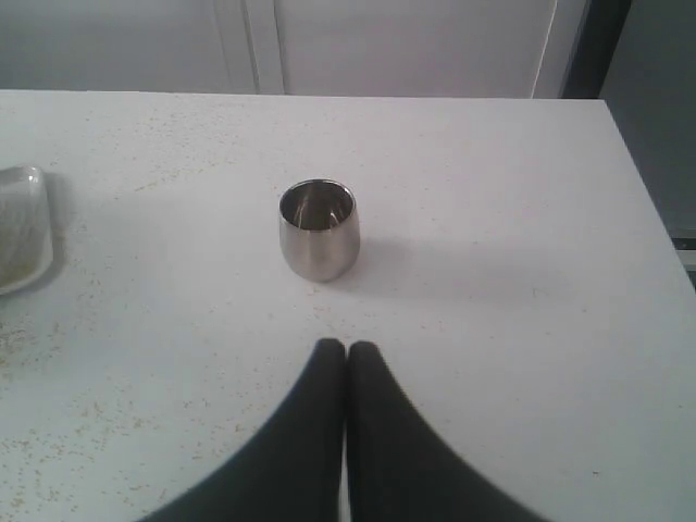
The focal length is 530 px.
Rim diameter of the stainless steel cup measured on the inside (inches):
2.4
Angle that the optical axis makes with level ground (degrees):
49
